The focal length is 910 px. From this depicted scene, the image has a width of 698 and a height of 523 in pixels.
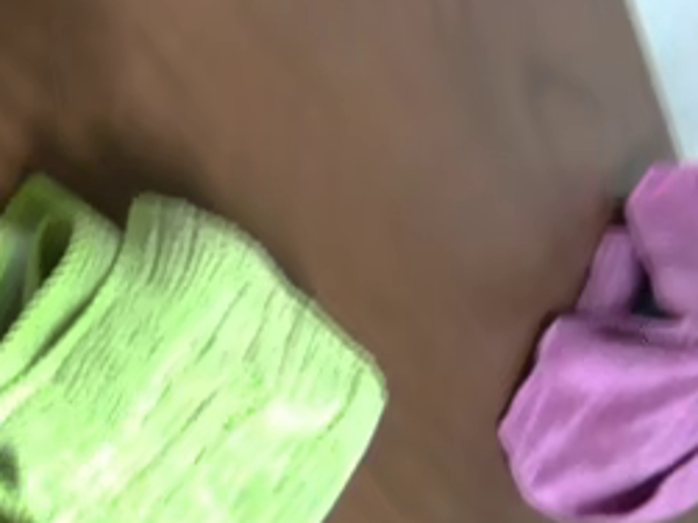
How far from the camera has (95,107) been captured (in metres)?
0.243

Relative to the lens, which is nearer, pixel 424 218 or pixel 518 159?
pixel 424 218

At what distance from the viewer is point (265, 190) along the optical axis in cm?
31.2

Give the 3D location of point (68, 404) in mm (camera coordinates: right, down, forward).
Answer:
(-62, 32, 193)

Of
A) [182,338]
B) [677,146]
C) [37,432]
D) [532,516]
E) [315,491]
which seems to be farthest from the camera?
[677,146]

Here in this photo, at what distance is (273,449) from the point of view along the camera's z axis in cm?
25.0

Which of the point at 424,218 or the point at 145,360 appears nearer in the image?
the point at 145,360

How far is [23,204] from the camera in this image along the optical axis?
21.8 cm

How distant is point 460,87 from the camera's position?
16.63 inches

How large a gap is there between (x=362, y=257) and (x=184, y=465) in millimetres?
160

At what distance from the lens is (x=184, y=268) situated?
0.212 m

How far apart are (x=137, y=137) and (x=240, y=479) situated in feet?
0.333

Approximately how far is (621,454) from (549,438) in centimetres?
5.6

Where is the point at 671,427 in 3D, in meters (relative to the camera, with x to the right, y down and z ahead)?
(0.187, 0.101, 0.586)

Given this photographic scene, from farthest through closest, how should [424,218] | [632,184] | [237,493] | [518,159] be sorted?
[632,184], [518,159], [424,218], [237,493]

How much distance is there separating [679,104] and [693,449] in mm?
247

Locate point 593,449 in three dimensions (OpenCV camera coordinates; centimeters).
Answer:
(14.0, 11.2, 56.8)

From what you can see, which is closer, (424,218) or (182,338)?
(182,338)

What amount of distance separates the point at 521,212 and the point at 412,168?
120 mm

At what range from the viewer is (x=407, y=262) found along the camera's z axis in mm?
403

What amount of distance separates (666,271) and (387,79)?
28.0cm

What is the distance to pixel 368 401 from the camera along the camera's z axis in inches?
10.91

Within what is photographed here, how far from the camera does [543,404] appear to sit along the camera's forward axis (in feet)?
1.757
